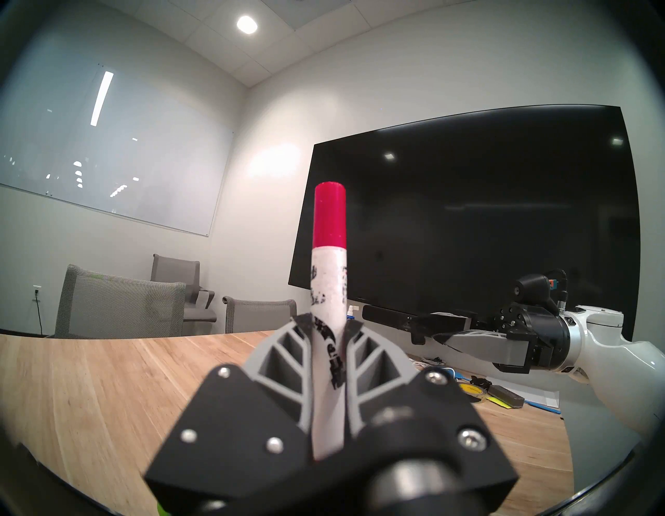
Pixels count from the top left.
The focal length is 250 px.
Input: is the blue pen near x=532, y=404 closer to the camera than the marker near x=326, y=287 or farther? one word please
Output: farther
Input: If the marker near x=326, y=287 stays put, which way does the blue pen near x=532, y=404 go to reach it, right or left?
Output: left
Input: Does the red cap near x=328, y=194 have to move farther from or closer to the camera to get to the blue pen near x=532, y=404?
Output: farther
